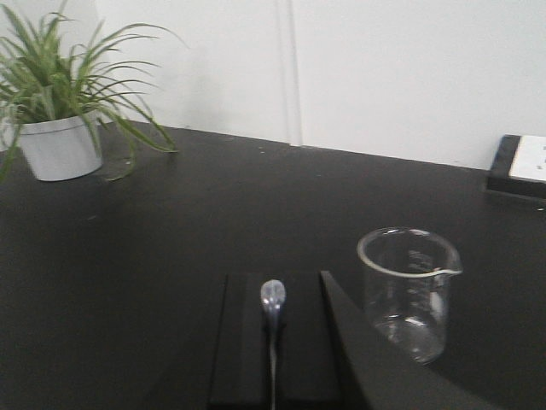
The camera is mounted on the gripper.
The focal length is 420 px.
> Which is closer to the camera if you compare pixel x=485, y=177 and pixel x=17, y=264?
pixel x=17, y=264
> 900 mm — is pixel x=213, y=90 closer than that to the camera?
No.
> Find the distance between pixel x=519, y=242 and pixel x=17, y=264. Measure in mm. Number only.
675
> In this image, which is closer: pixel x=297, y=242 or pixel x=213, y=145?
pixel x=297, y=242
